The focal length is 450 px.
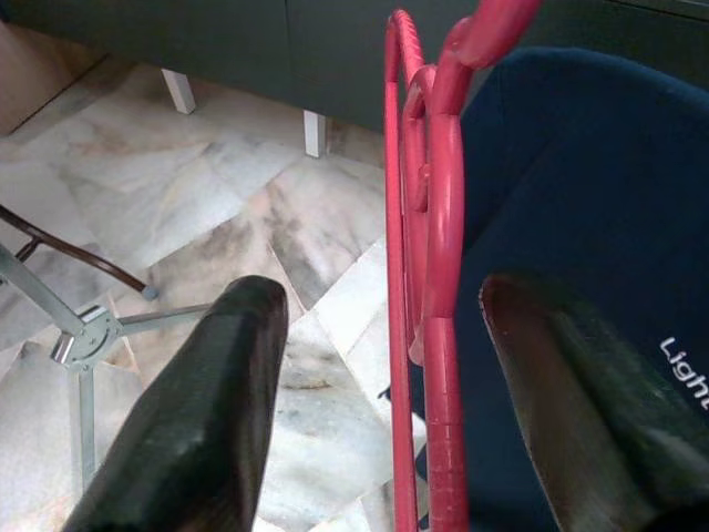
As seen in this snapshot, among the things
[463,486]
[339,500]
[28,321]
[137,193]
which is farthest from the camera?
[137,193]

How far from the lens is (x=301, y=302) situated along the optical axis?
919 mm

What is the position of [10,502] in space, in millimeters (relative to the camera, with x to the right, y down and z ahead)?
(-556, 376, 715)

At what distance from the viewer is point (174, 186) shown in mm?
1068

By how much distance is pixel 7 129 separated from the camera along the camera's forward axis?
1128 mm

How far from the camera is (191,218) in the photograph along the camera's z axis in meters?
1.019

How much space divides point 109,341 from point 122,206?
0.550 m

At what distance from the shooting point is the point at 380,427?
0.797 m

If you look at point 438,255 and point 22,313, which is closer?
point 438,255

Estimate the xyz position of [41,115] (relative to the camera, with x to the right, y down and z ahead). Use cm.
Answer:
(-84.1, -40.2, 117.8)

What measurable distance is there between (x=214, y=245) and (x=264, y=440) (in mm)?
962

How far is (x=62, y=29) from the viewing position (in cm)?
99.4

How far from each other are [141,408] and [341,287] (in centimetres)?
87.8

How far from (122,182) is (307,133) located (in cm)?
45.9

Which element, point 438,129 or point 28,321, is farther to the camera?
point 28,321

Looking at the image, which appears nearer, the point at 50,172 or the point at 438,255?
the point at 438,255

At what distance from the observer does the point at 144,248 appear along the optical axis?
38.28 inches

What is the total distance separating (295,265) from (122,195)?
0.458 metres

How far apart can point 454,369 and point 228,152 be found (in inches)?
44.64

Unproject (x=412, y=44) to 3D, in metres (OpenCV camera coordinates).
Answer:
(0.018, -0.075, 0.150)

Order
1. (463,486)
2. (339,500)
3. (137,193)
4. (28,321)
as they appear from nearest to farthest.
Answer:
(463,486), (339,500), (28,321), (137,193)

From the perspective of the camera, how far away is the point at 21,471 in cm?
73.9

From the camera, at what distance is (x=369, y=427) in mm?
797
